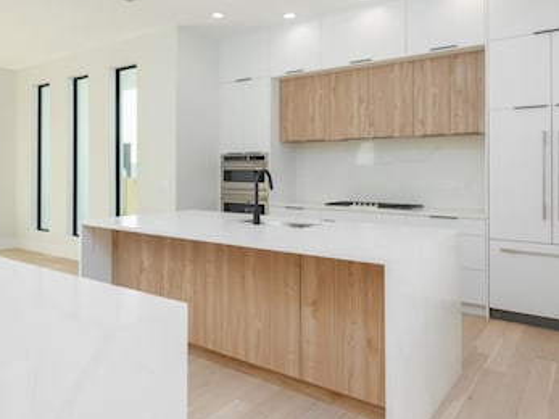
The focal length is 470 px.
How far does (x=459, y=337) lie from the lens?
2740mm

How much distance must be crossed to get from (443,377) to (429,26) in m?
2.85

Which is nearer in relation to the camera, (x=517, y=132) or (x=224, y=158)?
(x=517, y=132)

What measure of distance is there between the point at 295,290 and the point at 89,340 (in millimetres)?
1645

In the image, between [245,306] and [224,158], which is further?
[224,158]

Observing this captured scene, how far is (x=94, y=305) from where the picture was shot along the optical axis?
3.37 feet

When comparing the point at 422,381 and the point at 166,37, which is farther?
the point at 166,37

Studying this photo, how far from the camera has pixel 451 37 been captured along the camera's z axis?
3892mm

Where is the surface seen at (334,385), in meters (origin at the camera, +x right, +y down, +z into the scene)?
(0.25, 0.84, 2.38)

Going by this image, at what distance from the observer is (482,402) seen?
2515 mm

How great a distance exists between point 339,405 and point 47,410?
6.07 feet

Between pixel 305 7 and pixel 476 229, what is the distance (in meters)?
2.47

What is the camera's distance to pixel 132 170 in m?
5.47

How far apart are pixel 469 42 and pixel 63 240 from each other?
5.29 m

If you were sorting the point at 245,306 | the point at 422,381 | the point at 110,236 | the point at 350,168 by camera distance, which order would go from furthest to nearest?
the point at 350,168 → the point at 110,236 → the point at 245,306 → the point at 422,381

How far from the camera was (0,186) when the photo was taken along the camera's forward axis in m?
6.41

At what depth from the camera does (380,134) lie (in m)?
4.40

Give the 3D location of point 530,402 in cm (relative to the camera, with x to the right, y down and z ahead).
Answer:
(122, 93, 255)

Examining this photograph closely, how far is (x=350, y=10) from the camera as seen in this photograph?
4383 mm

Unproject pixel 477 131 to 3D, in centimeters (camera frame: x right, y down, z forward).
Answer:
(159, -66, 395)

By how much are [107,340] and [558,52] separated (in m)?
3.75

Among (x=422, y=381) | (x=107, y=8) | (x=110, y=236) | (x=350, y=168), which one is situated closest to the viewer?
(x=422, y=381)

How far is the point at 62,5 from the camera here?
4022mm
